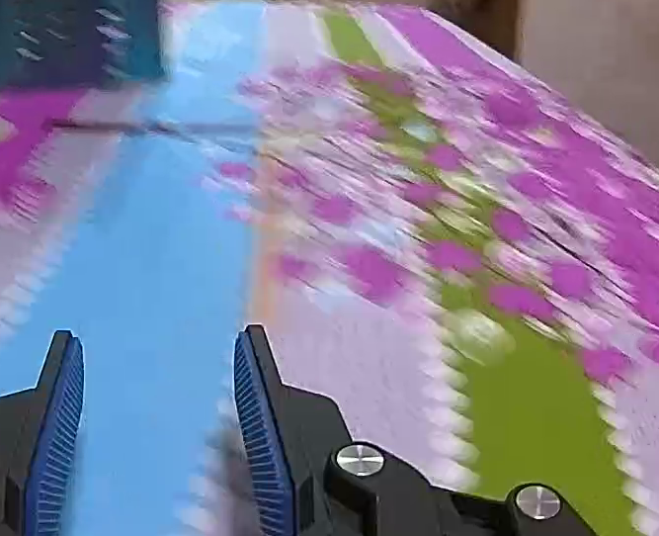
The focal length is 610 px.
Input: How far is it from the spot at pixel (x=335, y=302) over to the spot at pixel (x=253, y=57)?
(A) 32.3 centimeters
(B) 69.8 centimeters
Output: (A)
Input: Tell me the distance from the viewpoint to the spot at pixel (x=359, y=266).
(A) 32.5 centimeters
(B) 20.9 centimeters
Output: (B)
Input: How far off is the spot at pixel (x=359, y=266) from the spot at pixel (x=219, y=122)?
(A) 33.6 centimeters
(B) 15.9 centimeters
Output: (B)
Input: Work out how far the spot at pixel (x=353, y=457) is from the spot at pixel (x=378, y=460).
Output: 0.4 centimeters
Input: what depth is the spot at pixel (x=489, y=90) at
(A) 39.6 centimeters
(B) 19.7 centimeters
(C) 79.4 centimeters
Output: (A)
